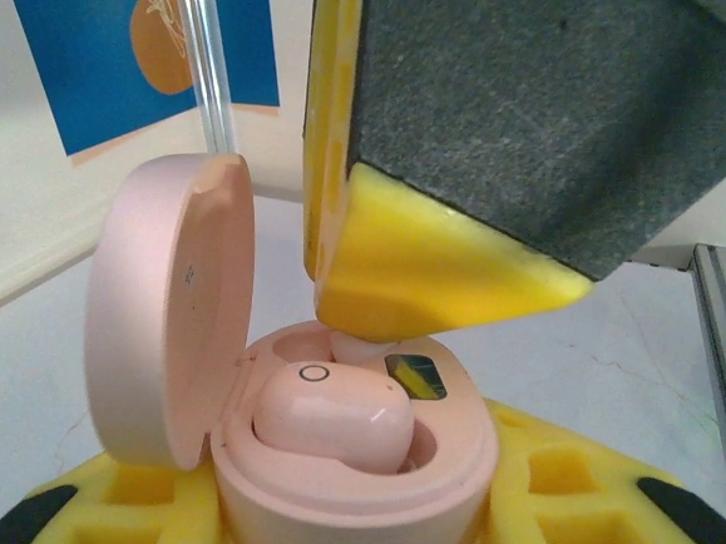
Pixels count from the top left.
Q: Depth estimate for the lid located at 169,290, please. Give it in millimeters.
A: 47 mm.
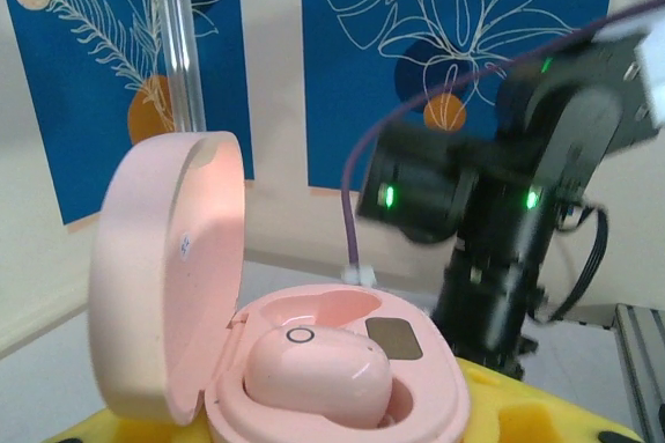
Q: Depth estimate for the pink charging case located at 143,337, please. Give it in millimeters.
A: 50 mm.
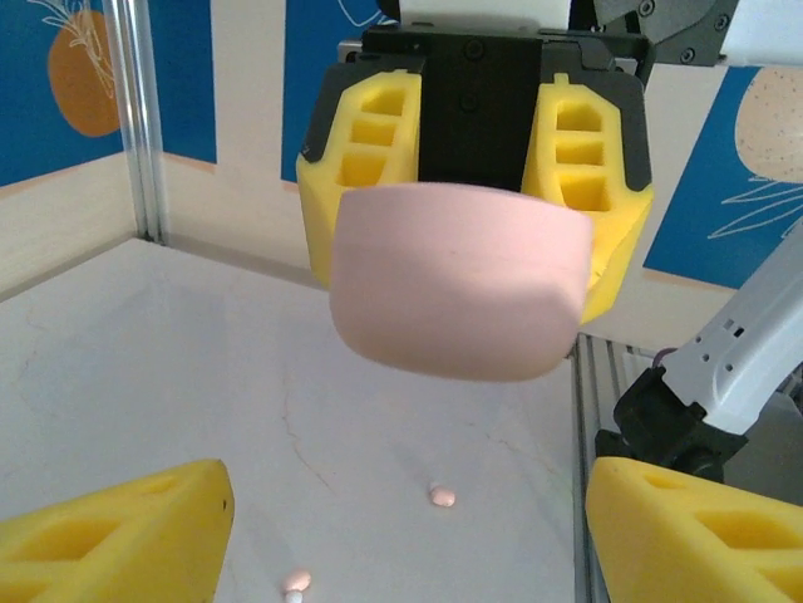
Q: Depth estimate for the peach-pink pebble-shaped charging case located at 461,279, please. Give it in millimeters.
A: 80 mm.
